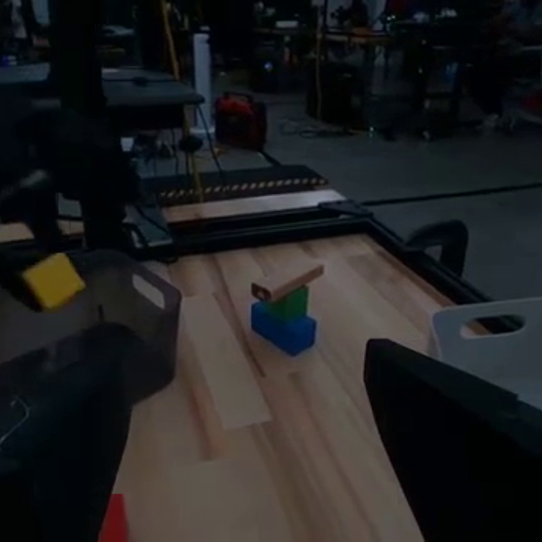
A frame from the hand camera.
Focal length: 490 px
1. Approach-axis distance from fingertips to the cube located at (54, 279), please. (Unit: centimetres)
22.7 cm
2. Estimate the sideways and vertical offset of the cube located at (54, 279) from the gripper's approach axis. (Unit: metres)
0.120 m to the left, then 0.071 m down
